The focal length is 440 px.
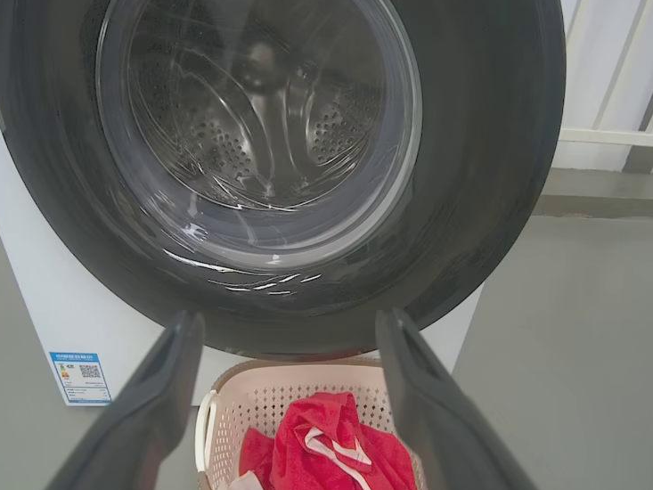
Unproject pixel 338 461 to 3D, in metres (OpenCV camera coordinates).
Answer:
(0.014, 0.257, 0.493)

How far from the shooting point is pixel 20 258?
0.502 m

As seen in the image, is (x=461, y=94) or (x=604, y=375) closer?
(x=461, y=94)

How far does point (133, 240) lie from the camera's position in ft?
1.563

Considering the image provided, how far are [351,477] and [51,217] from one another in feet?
1.476

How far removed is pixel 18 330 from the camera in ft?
2.646

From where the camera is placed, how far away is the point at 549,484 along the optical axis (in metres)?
0.615

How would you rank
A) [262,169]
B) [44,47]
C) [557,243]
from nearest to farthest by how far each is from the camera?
[44,47], [262,169], [557,243]

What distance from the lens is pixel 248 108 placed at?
497 millimetres

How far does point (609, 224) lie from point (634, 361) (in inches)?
28.32

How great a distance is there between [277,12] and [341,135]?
0.464 feet

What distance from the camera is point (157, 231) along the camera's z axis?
48.7 cm

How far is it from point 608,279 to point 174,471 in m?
1.147

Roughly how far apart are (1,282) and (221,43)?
0.857 m

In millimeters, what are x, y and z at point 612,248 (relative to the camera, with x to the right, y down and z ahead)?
(839, 13, 1333)

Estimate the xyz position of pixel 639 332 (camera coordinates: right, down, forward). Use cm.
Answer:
(68.6, 19.5, 98.0)

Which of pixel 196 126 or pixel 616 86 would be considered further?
pixel 616 86

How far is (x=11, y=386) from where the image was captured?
0.688 meters

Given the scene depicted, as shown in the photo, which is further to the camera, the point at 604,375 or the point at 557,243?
the point at 557,243

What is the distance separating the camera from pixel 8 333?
797mm

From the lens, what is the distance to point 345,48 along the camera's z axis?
45.9 centimetres

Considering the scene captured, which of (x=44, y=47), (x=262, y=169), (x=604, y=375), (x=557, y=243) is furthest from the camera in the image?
(x=557, y=243)

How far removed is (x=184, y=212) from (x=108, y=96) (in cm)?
14.9
